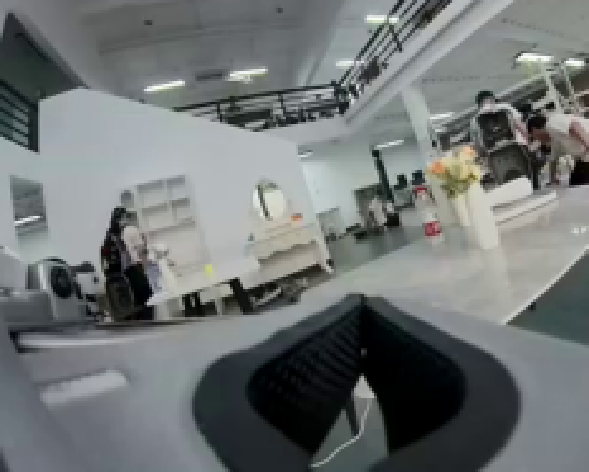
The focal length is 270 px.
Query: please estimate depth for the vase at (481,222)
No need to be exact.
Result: Approx. 0.7m.
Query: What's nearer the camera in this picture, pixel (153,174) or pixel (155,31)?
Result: Pixel (153,174).
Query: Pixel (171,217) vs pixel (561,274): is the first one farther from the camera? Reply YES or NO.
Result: YES.
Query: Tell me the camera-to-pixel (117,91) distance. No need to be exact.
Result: Approx. 7.3m.
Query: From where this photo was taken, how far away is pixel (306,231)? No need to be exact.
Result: Approx. 3.9m.
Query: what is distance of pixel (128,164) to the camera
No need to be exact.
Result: Approx. 3.6m.
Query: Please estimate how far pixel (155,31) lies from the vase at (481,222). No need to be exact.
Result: Approx. 7.9m.
